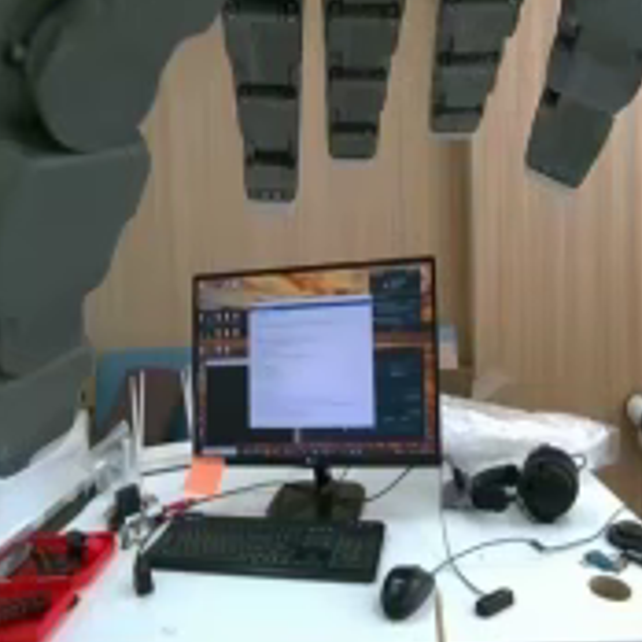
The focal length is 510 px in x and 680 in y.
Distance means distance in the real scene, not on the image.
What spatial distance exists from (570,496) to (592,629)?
269 millimetres

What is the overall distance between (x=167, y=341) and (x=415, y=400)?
1986mm

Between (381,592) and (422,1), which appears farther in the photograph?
(422,1)

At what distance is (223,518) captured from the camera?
1.019 meters

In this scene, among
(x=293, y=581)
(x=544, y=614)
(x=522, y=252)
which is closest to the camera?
(x=544, y=614)

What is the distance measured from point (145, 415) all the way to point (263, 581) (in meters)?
1.550

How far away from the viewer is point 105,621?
778mm

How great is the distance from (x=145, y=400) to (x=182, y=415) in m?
0.171

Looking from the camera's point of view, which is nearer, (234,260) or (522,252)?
(522,252)

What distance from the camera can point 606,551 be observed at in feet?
2.748

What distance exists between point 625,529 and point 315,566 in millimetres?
545

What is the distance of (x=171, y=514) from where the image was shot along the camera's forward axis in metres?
1.080

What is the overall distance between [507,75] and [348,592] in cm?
215.5

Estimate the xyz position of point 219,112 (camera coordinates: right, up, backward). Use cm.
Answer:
(-52.7, 81.9, -263.9)

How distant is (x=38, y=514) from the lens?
3.789ft

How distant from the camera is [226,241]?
2672 mm

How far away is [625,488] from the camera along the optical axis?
2.433 meters

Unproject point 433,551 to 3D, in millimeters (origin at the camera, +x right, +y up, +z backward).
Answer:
(199, -307, -888)

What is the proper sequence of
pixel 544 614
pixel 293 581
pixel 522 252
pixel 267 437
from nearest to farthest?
pixel 544 614
pixel 293 581
pixel 267 437
pixel 522 252

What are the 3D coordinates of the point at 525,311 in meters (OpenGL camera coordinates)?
(0.985, 0.034, -2.398)

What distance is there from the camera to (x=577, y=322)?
238.7 cm

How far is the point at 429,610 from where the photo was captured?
0.746 metres
